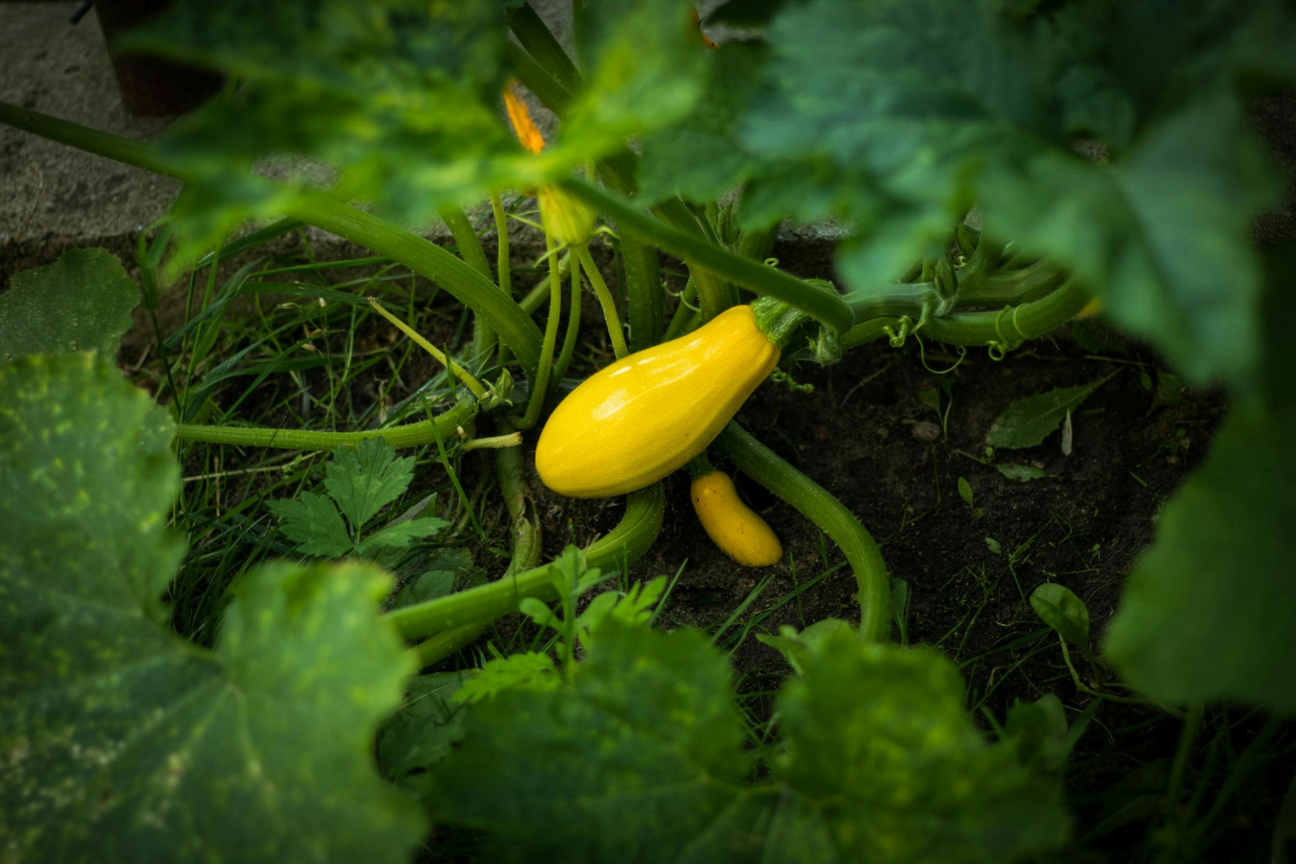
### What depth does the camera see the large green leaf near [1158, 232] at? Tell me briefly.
The large green leaf near [1158, 232] sits about 473 mm away.

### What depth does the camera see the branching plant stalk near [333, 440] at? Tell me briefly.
The branching plant stalk near [333, 440] sits about 787 mm away.

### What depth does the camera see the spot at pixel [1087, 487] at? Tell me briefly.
The spot at pixel [1087, 487] sits about 840 mm away.

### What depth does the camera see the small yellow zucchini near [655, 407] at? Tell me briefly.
The small yellow zucchini near [655, 407] sits about 761 mm away.

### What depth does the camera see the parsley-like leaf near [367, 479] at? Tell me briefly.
The parsley-like leaf near [367, 479] sits about 753 mm away.

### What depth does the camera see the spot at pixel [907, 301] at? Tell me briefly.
The spot at pixel [907, 301] sits about 751 mm away.

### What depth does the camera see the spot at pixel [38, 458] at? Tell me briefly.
Maybe 609 mm.

